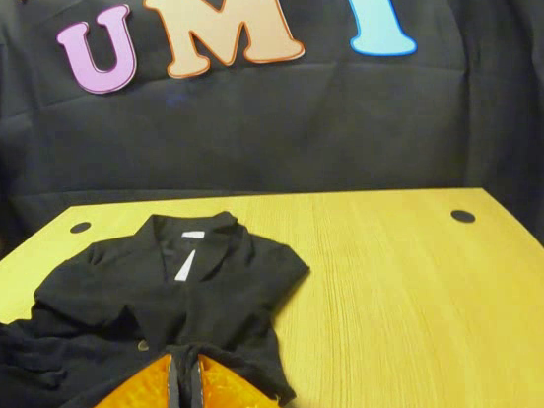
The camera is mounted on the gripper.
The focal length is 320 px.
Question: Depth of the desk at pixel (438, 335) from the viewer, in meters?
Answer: 0.308 m.

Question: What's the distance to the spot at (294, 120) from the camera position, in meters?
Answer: 0.792 m.

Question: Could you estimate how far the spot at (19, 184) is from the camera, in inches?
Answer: 38.4 in.

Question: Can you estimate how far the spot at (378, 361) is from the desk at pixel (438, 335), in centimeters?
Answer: 8.5 cm.

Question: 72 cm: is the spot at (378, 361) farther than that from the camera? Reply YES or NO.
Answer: NO.

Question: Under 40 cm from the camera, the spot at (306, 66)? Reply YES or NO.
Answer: NO.

